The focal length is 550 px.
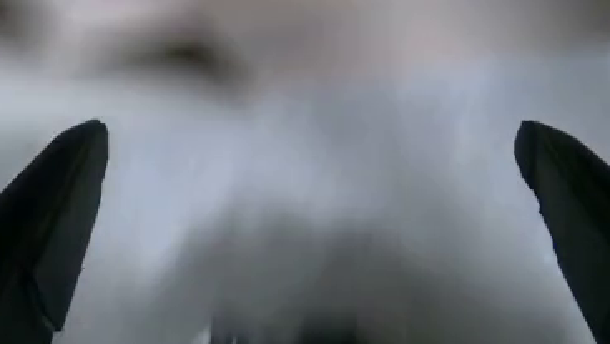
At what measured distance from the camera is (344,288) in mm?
718

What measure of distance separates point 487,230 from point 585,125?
0.514 feet

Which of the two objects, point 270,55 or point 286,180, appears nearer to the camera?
point 270,55

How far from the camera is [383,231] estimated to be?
0.694 m

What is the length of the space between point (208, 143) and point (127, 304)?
0.291 meters

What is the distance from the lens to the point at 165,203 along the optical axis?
0.794m

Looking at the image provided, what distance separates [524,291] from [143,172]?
53.4cm

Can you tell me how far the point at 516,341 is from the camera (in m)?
0.655

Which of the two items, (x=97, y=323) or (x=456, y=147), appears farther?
(x=97, y=323)

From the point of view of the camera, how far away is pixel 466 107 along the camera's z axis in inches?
25.01

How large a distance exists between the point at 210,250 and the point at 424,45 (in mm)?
428

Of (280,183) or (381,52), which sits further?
(280,183)

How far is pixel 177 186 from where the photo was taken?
78.5 centimetres

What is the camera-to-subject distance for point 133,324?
83.2 centimetres

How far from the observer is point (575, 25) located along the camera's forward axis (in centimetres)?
48.6

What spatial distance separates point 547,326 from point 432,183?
0.204 m

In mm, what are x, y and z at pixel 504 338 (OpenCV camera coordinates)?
(231, 194, 659)

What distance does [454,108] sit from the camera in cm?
64.0

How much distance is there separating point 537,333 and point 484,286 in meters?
0.076

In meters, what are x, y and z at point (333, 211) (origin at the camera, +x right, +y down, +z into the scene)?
(0.034, 0.051, 0.713)

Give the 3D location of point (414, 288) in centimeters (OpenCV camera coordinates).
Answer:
(13.3, 14.3, 68.9)
